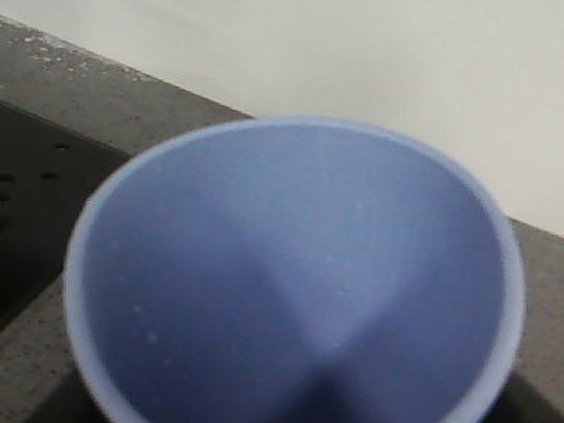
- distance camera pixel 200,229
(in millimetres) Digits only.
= 141
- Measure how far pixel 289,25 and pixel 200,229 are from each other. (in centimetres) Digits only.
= 31.8
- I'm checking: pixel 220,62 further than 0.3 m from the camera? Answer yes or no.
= yes
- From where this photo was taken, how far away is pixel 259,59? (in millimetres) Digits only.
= 456
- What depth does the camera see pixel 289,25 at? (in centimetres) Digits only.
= 43.5
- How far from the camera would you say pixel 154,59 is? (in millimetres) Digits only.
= 487
